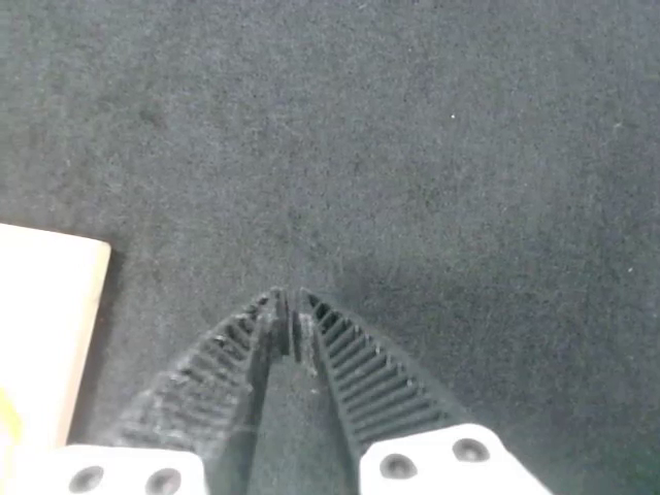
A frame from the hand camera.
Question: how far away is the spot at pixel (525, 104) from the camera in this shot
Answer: 163 millimeters

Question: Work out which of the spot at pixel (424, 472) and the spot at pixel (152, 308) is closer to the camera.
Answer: the spot at pixel (424, 472)

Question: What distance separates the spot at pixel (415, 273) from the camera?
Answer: 154 millimeters

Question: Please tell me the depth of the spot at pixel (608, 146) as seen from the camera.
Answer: 162 millimeters

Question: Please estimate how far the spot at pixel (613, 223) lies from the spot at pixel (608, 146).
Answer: 27 millimeters

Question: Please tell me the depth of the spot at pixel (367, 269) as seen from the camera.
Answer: 154 millimeters

